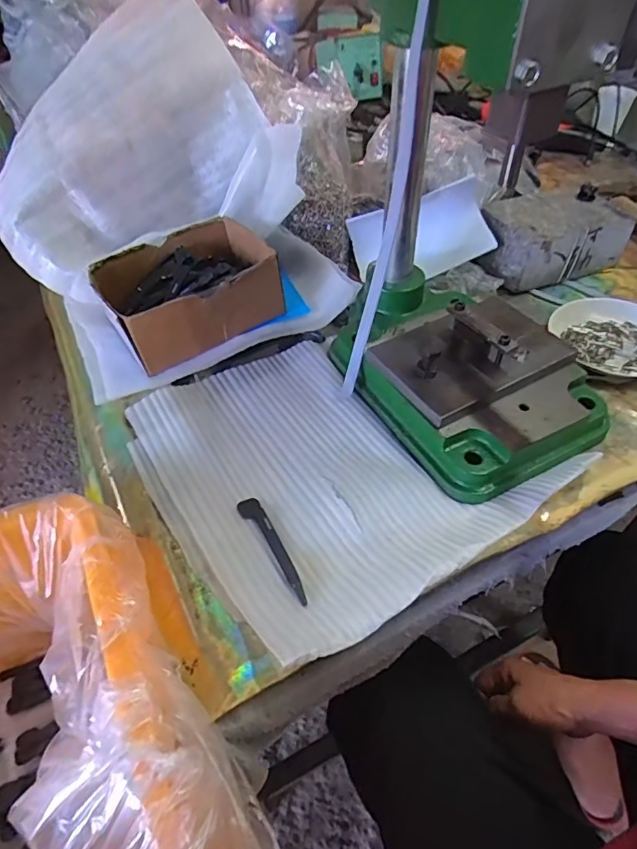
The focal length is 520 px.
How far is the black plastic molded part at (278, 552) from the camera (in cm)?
37.0
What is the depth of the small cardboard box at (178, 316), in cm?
53.1
